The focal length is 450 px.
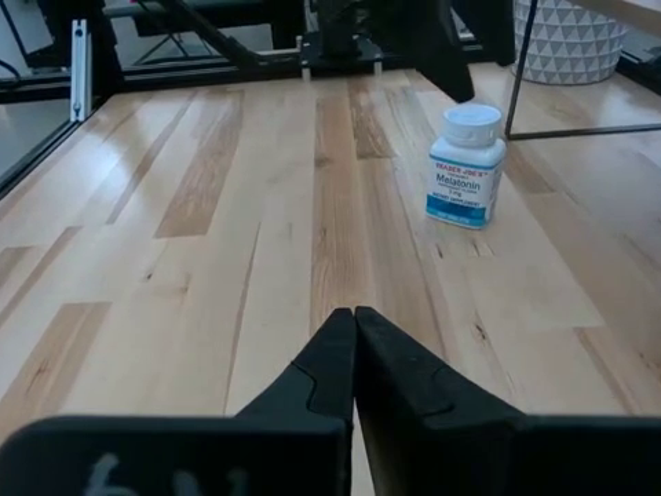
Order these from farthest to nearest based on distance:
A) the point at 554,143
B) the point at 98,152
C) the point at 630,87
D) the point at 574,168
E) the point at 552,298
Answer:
the point at 630,87 → the point at 98,152 → the point at 554,143 → the point at 574,168 → the point at 552,298

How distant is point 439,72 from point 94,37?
614mm

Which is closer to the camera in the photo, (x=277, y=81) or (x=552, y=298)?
(x=552, y=298)

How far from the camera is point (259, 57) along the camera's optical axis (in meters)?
0.69

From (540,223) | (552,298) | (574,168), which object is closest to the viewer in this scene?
(552,298)

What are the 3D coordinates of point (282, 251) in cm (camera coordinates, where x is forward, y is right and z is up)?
(34.1, -3.6, -0.3)

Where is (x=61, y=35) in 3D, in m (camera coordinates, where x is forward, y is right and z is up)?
(0.668, -0.410, 0.324)

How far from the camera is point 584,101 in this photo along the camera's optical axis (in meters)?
0.54

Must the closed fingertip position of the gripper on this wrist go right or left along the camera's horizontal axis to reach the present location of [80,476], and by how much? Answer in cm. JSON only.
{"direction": "left", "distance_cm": 2.8}

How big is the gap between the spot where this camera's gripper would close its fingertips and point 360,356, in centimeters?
2.4

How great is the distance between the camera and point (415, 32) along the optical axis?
10.01 inches

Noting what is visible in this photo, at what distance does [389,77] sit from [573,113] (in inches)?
9.99

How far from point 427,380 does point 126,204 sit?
16.02 inches

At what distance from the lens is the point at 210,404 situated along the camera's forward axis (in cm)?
23.8

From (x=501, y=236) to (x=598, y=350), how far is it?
4.41 inches

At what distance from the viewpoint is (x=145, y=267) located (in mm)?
335

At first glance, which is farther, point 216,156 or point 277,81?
point 277,81

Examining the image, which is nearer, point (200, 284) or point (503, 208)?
point (200, 284)

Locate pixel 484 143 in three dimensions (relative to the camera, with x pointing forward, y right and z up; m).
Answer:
(0.309, 0.104, 0.071)

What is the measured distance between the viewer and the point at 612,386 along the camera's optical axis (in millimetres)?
234

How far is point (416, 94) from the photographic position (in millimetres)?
592

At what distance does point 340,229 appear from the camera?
1.182ft

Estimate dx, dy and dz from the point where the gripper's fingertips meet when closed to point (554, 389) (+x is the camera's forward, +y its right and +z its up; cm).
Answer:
(12.6, 10.9, -5.4)

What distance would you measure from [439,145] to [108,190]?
0.32 metres

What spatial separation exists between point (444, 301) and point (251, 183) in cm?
22.4

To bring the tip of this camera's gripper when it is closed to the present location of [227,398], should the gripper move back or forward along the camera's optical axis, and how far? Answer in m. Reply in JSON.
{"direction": "forward", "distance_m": 0.132}

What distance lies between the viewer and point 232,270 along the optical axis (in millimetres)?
327
